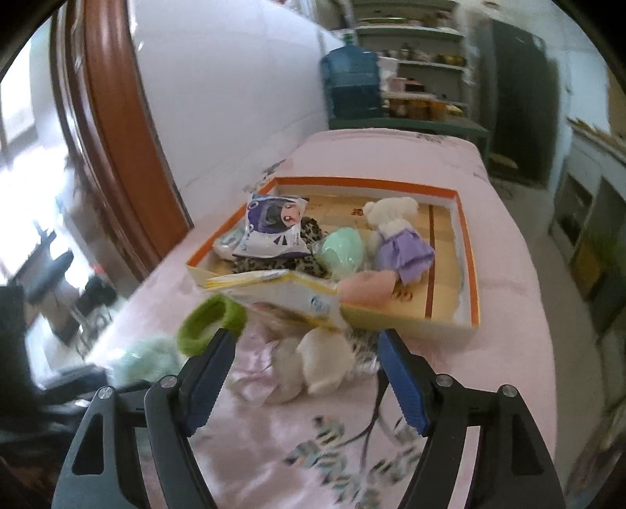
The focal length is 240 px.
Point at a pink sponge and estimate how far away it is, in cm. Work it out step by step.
Pixel: (370, 289)
Edges: (367, 271), (367, 306)
Span in the image = 306 - 271 = 35 px
Actual span ≈ 2.8 cm
Distance from the camera = focal length · actual span / span in the image = 240 · 2.8 / 35 = 19.2 cm
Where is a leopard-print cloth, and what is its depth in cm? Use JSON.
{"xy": [259, 264], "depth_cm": 24.8}
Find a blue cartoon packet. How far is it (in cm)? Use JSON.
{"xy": [272, 218], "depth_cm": 24.6}
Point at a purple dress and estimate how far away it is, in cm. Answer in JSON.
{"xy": [403, 253], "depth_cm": 21.1}
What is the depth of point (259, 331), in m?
0.182
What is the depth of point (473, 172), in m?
0.414
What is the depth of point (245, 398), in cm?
15.9
